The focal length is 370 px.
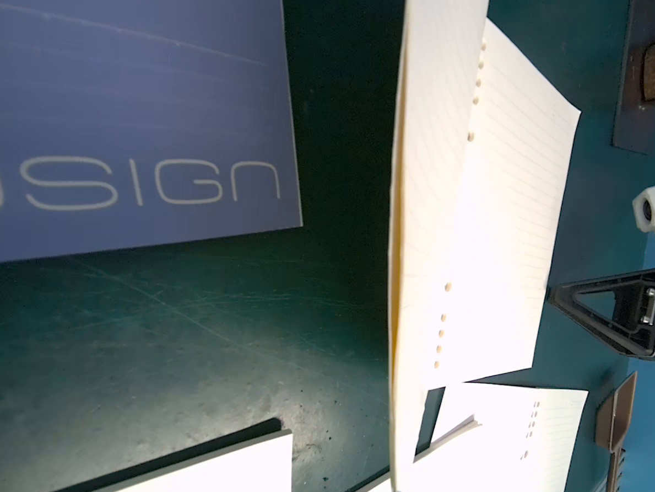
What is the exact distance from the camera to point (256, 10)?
0.148 m

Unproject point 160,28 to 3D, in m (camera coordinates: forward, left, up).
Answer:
(0.133, 0.050, 0.062)

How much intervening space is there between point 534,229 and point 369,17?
192 mm

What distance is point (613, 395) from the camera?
41.8 cm

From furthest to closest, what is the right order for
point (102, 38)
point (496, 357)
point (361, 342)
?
point (496, 357), point (361, 342), point (102, 38)

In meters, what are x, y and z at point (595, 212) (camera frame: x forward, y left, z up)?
(0.335, -0.271, 0.033)

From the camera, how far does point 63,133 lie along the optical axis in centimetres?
12.3

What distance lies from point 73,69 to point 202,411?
11.2 cm

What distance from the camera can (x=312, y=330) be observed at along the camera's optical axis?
0.174m

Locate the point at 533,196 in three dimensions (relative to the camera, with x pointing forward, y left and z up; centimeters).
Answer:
(26.3, -15.8, 3.5)

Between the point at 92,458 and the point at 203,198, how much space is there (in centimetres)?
8.9

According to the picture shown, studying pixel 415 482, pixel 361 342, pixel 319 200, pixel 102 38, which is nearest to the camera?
pixel 102 38

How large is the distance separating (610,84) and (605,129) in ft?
0.122

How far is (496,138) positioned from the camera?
23.0cm

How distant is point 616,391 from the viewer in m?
0.420

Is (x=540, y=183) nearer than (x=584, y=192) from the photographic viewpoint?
Yes

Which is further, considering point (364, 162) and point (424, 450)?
point (424, 450)

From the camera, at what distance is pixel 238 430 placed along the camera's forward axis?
0.160 metres

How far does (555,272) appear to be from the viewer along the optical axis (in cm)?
30.1

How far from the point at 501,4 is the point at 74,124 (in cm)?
22.6

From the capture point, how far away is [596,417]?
424 mm

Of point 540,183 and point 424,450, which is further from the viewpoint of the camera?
point 540,183

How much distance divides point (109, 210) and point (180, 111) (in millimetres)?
37
